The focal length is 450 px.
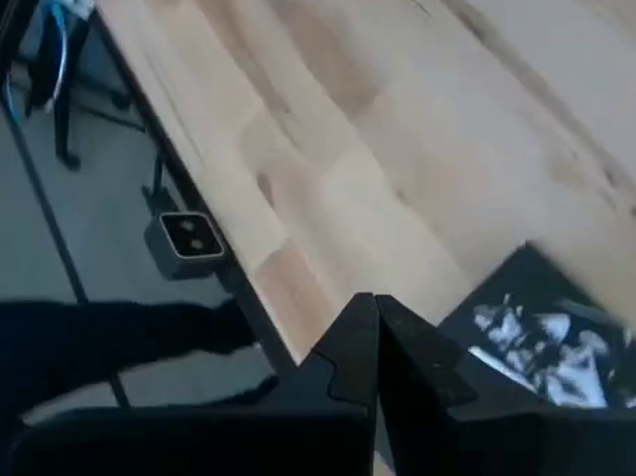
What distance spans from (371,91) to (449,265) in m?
0.124

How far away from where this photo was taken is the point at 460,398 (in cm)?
5.9

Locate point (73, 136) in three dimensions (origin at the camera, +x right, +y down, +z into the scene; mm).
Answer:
(-1068, -447, 2000)

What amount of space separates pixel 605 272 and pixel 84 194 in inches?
81.68

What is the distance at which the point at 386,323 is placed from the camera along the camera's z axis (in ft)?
0.285

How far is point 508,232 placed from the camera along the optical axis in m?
0.246

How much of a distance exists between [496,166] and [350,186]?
96mm

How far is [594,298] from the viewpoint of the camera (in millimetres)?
221

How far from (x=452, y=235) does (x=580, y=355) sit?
91 millimetres

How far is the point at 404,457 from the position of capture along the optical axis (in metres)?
0.077

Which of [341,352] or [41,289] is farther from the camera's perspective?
[41,289]

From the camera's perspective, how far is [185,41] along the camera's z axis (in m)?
0.402

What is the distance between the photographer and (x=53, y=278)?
2093mm

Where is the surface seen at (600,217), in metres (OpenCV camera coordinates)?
(0.141, -0.010, 0.220)

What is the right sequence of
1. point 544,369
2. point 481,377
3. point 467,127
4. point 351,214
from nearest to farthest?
1. point 481,377
2. point 544,369
3. point 467,127
4. point 351,214

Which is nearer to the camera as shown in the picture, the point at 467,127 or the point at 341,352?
the point at 341,352

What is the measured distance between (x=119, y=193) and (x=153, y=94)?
150.4 cm

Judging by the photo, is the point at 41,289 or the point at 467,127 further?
the point at 41,289

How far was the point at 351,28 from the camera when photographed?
303 millimetres

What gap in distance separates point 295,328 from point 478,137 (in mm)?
181

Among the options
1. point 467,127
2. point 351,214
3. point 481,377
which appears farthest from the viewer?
point 351,214

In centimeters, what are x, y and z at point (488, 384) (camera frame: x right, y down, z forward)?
(2.4, 2.1, 6.3)

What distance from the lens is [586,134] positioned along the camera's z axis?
22.3 cm
